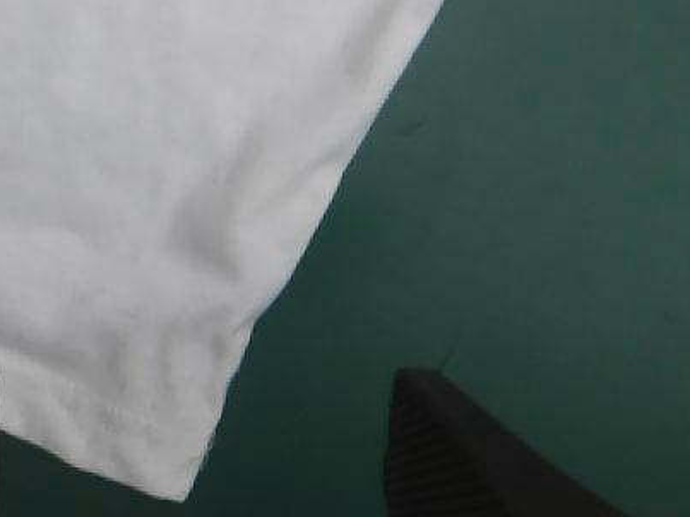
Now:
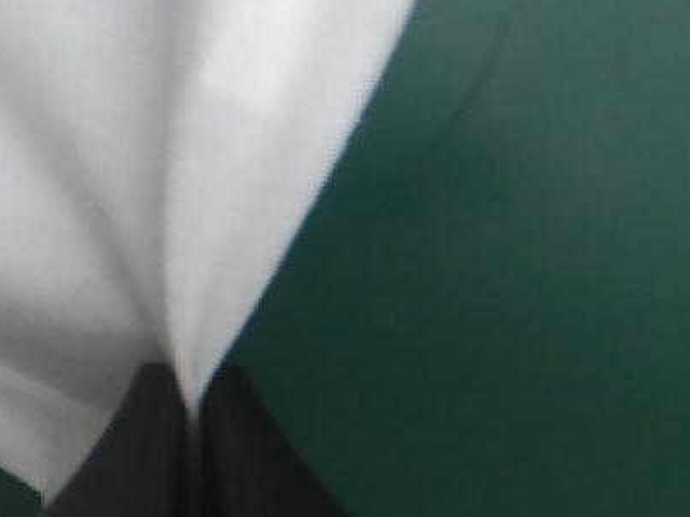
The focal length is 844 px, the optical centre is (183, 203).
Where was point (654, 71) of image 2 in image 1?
[552, 370]
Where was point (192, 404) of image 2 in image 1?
on the gripper
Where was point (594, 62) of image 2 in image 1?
[515, 362]
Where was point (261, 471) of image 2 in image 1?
on the gripper
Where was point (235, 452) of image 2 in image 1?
on the gripper
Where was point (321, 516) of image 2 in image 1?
on the gripper
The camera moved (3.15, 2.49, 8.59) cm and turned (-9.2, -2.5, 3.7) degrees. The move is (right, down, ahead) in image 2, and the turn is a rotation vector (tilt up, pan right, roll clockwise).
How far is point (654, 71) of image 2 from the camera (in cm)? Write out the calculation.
Same point in image 1: (552, 370)
Lens distortion: small
Corrected for the turn = (552, 370) rotated by (9.2, 2.5, -3.7) degrees = (596, 209)
Disparity in y = 209 - 71 = 138 px
Pixels from centre = 209 - 203 = 6 px
Depth = (focal length * move down - pixels from centre * move ahead) / disparity = (844 * 2.49 - 6 * 8.59) / 138 = (2101.56 - 51.54) / 138 = 2050.02 / 138 = 14.9 cm
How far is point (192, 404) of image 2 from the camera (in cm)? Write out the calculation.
Same point in image 1: it moves with the camera, so can't triangulate
Depth by eye: about 10.5 cm
